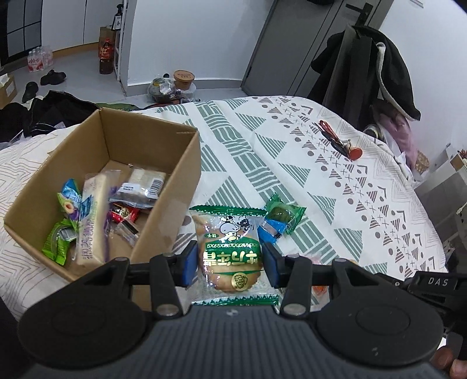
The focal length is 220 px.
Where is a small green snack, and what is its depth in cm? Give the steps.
Location: (281, 212)
Opposite edges: (265, 205), (299, 222)
Size in pixels = √((299 - 265)² + (222 - 205)²) = 38 px
Real size ≈ 5.7 cm
Distance from the camera = focal length · real size / size in pixels = 220 · 5.7 / 38 = 33.0 cm
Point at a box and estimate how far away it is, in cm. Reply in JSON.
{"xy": [112, 138], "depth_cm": 27.3}
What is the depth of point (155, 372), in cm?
3.5
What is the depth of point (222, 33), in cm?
114.8
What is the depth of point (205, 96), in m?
1.406
